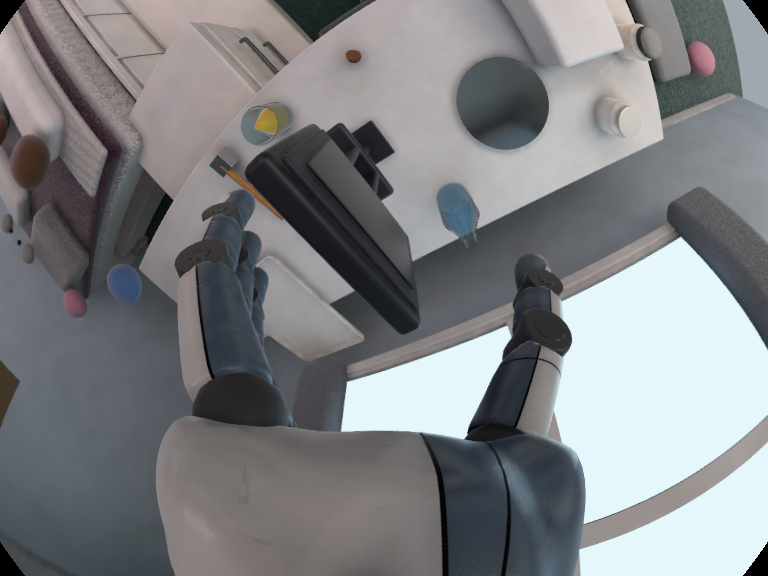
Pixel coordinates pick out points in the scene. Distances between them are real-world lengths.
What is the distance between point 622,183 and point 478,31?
1.124 meters

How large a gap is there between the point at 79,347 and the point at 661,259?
3098 mm

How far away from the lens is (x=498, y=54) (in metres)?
0.473

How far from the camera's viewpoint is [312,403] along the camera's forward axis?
1033 mm

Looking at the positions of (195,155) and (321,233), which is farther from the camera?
(195,155)

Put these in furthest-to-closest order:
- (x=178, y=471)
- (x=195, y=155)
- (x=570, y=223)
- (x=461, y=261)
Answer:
1. (x=461, y=261)
2. (x=570, y=223)
3. (x=195, y=155)
4. (x=178, y=471)

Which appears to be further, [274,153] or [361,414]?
[361,414]

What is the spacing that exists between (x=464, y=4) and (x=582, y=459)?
1.140 m

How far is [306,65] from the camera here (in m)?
0.518

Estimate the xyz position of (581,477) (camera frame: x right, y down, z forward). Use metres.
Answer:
(0.037, 0.036, 0.034)

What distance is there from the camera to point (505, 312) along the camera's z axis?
34.73 inches

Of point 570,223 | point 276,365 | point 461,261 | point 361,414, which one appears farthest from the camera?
point 276,365

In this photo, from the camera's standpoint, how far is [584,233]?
3.228ft

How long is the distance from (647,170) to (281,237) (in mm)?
1784

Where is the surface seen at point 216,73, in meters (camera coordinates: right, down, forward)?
(-0.521, -0.668, 0.567)

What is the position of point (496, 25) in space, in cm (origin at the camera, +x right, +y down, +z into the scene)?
(27.4, -63.9, 41.9)

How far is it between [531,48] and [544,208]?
948 mm

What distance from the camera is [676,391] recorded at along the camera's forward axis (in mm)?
384

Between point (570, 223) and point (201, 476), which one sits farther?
point (570, 223)

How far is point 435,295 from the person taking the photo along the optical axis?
1.333m

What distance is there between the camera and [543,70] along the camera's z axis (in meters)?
0.479

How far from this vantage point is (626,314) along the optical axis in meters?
0.610

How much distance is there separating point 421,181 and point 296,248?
467 millimetres
